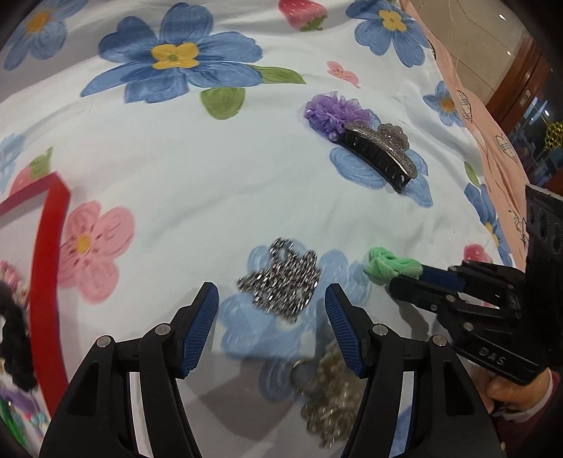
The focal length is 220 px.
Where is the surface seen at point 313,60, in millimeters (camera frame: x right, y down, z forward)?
(80, -326, 313)

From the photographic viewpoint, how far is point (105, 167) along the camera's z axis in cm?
13.9

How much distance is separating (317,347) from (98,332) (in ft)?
0.45

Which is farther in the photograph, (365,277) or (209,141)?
(209,141)

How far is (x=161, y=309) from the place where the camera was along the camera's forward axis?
11.0cm

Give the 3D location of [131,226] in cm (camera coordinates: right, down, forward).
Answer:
(-9.6, -0.4, 12.7)

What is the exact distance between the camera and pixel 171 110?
17.6 cm

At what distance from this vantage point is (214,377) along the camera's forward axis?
9.8cm

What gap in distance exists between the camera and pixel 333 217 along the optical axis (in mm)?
162

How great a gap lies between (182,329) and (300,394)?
0.270 ft

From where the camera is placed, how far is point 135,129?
15.9cm

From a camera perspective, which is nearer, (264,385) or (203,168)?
(264,385)

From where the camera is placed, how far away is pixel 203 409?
87 millimetres

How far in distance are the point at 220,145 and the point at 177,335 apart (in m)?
0.15

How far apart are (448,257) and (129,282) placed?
0.28m

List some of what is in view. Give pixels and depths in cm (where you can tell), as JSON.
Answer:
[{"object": "silver chain", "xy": [282, 282]}, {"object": "floral bedsheet", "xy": [218, 176], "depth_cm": 15.7}]

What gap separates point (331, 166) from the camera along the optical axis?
7.42 inches

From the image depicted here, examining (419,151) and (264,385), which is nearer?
(264,385)
